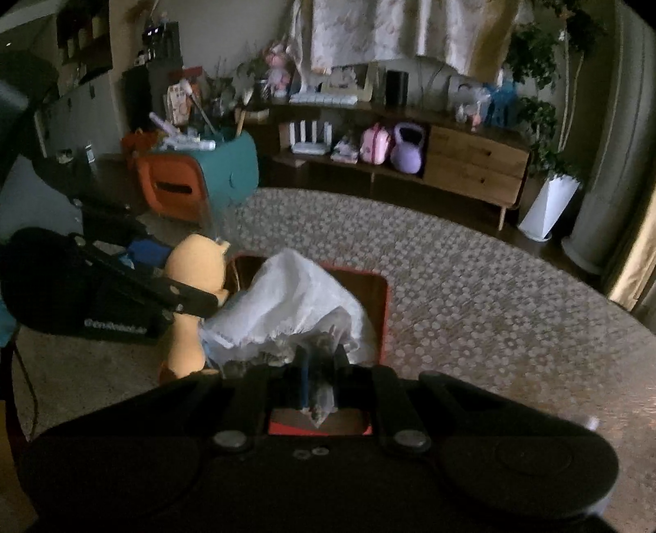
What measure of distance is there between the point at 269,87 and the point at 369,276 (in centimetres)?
183.8

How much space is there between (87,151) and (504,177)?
4.073 metres

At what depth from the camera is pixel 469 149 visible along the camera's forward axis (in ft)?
4.031

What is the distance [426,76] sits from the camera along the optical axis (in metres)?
1.364

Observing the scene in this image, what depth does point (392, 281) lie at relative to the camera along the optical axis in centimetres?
40.7

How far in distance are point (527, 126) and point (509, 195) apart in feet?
1.372

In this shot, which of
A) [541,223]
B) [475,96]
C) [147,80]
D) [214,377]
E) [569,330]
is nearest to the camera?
[214,377]

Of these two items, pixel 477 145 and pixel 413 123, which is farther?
pixel 413 123

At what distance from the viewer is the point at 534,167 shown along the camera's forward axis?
110.8 centimetres

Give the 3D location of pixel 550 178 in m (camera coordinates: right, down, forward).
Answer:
(1.061, -0.470, 1.065)

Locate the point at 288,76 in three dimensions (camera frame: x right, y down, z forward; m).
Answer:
(-0.210, -1.282, 1.612)

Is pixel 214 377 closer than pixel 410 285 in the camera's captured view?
Yes

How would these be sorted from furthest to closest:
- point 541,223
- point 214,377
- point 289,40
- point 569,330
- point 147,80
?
point 147,80
point 289,40
point 541,223
point 569,330
point 214,377

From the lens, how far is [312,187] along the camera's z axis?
169.9 cm

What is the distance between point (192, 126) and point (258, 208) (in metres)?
0.209

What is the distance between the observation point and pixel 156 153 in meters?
0.431

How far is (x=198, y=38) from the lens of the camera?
1.674 metres

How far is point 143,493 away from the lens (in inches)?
1.40

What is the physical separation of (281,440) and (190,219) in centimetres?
50.9

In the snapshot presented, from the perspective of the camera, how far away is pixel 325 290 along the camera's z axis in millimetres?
277

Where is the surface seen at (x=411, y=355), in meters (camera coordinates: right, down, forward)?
(0.098, 0.082, 0.317)

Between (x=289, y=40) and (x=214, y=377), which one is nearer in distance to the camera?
(x=214, y=377)

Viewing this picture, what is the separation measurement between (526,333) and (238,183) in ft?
1.610
